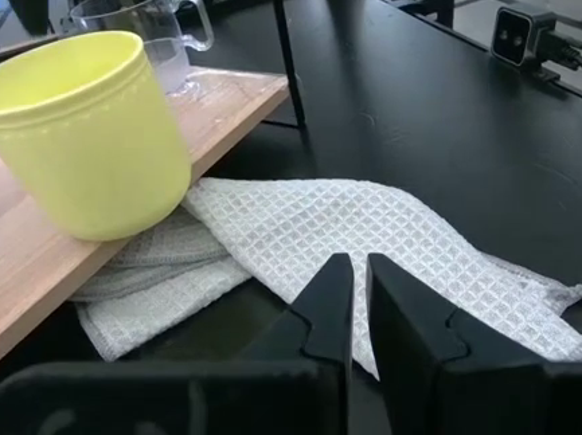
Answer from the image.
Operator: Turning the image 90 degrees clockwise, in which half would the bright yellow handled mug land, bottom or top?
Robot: top
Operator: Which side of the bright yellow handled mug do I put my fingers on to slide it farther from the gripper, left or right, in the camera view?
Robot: right
